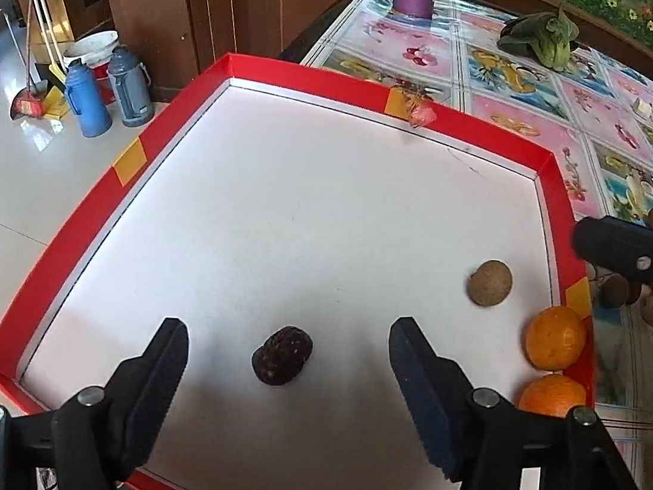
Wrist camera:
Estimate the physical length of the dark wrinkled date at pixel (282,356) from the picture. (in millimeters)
27 millimeters
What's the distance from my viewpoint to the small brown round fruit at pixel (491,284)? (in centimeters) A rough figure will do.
16 centimeters
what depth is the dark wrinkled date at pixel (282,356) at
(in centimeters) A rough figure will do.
14 centimeters
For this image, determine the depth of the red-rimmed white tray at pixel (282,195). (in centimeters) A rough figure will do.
21 centimeters
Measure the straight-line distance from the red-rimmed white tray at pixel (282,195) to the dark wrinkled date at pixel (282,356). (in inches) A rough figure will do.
4 inches
